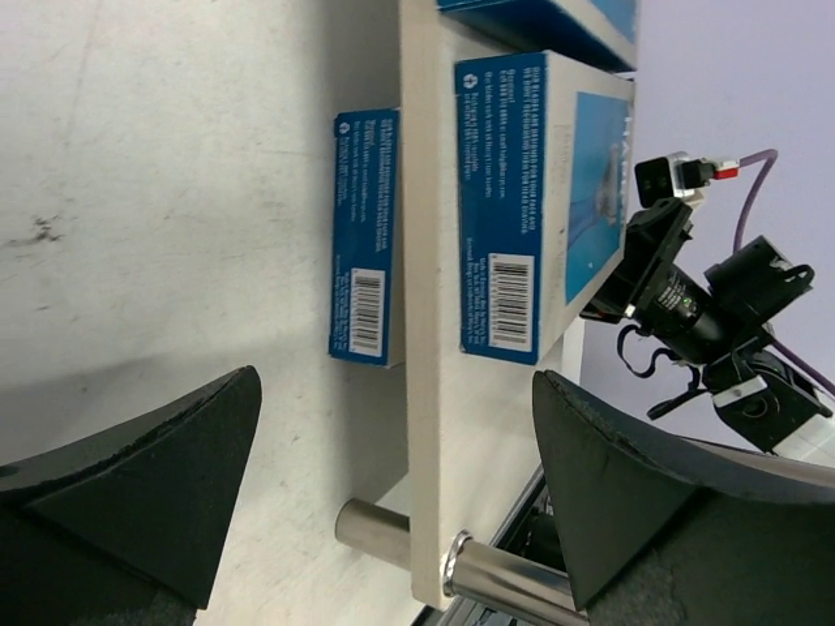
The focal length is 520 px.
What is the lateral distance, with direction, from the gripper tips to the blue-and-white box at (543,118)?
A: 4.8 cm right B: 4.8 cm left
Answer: A
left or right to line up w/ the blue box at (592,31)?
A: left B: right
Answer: B
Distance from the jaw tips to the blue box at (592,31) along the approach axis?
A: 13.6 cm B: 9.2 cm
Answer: A
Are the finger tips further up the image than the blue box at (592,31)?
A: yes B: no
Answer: B
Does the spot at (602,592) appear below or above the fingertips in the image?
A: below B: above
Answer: A
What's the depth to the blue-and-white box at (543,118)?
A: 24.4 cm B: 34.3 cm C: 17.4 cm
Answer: C
